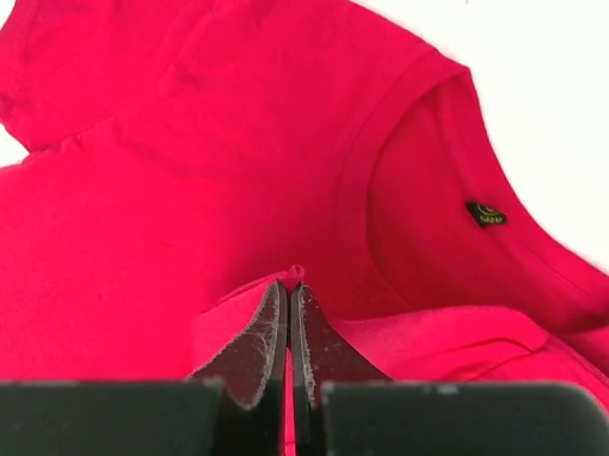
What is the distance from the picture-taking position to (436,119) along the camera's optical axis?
25.5cm

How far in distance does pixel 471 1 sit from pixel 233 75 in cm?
14.1

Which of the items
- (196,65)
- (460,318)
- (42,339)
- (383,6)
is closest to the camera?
(460,318)

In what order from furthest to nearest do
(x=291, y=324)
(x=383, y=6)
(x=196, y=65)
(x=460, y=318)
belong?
(x=196, y=65)
(x=383, y=6)
(x=460, y=318)
(x=291, y=324)

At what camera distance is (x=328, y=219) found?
10.96 inches

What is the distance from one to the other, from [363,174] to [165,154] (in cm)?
13.1

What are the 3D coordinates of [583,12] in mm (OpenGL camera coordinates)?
(141, 109, -237)

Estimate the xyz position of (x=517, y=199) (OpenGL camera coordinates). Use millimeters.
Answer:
(113, 15, -248)

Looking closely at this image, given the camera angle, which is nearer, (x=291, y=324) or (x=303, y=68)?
(x=291, y=324)

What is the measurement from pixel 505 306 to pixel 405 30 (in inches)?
6.33

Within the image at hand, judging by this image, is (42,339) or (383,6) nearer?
(383,6)

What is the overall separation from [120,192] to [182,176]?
0.049 m

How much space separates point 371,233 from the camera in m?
0.272

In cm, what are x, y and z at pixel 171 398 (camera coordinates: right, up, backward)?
(-1.0, -1.2, -3.4)

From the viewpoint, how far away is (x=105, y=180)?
1.045ft

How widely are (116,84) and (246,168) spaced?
112 millimetres

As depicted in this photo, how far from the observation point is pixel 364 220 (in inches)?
10.68

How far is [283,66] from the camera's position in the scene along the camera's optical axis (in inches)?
10.98

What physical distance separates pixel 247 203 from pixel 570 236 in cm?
18.2

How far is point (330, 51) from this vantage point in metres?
0.270

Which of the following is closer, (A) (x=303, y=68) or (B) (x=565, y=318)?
(B) (x=565, y=318)

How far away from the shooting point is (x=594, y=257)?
24.3cm

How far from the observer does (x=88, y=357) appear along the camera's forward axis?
33.3 centimetres
